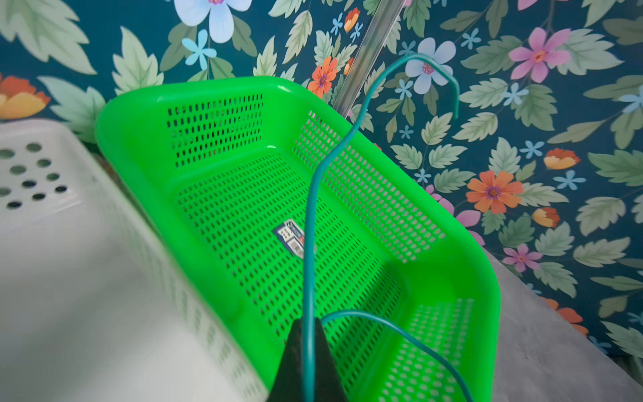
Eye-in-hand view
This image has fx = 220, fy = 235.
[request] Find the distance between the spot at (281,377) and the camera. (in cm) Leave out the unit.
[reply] 6.3
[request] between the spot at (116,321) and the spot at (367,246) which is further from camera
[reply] spot at (367,246)
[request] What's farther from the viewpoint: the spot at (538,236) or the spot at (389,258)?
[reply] spot at (538,236)
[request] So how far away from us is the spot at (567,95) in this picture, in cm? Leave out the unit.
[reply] 34.6
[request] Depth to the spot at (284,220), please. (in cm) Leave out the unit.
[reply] 30.4
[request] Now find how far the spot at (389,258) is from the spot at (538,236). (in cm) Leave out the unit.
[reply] 34.5
